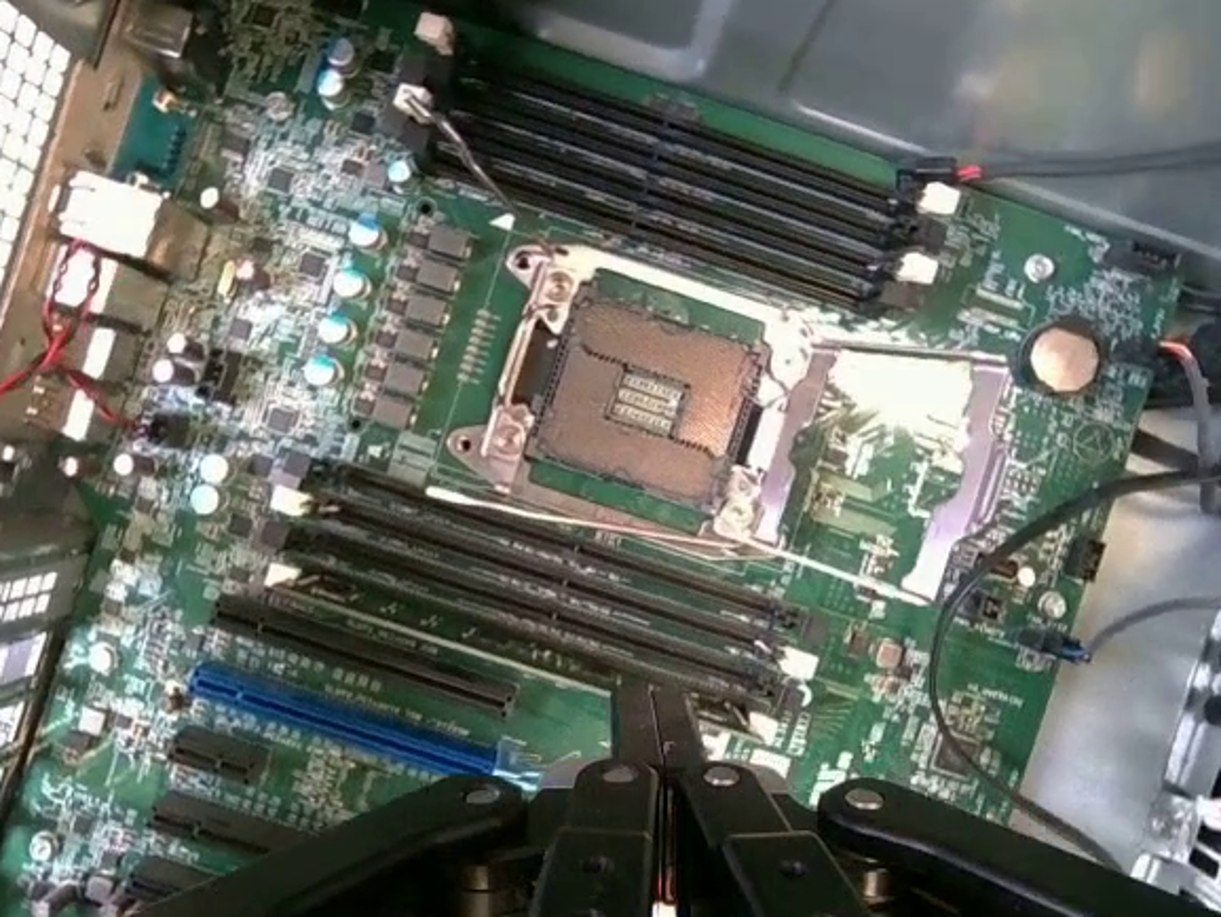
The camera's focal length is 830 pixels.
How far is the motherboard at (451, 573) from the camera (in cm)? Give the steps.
Physical size ~ 26.8 cm
Edges: (79, 449), (937, 736)
Size in pixels = sqrt((937 - 79)**2 + (736 - 449)**2) = 905 px
Depth = focal length * physical size / size in pixels = 830 * 26.8 / 905 = 24.6 cm
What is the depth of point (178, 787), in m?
0.24
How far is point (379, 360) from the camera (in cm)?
24.3
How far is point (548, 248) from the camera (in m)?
0.24
